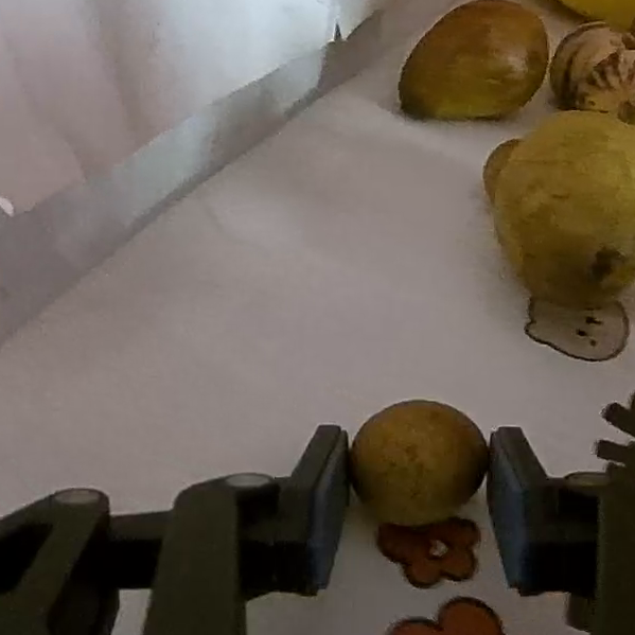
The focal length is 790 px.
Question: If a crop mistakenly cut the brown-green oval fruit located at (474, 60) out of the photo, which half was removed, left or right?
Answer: right

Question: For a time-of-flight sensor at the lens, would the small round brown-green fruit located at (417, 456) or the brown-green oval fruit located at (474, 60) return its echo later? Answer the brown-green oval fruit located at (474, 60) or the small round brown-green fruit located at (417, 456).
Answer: the brown-green oval fruit

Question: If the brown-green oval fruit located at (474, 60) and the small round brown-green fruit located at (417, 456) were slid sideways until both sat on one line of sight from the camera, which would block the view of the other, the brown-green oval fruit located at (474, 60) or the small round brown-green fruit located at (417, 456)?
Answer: the small round brown-green fruit

